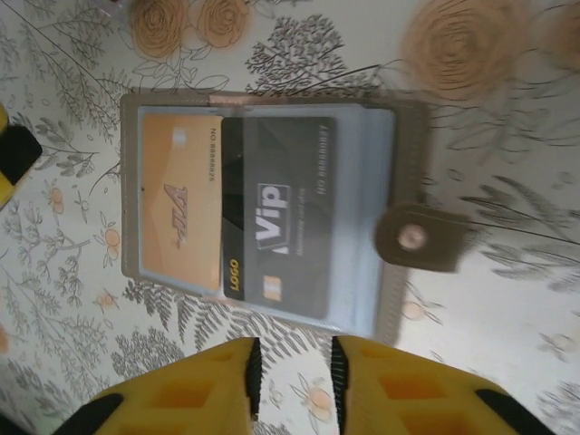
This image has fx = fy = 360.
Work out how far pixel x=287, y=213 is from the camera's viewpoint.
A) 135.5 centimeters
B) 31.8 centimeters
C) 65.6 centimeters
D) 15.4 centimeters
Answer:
D)
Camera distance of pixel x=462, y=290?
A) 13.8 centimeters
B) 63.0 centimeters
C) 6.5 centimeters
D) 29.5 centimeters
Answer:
A)
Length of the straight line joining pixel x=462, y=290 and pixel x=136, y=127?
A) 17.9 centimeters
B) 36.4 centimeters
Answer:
A)
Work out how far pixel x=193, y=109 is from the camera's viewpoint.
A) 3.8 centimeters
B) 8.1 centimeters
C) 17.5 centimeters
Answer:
C)
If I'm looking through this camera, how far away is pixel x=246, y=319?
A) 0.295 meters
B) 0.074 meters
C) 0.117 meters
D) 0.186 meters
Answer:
D)
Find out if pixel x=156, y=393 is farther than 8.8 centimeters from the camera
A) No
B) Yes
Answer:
A)
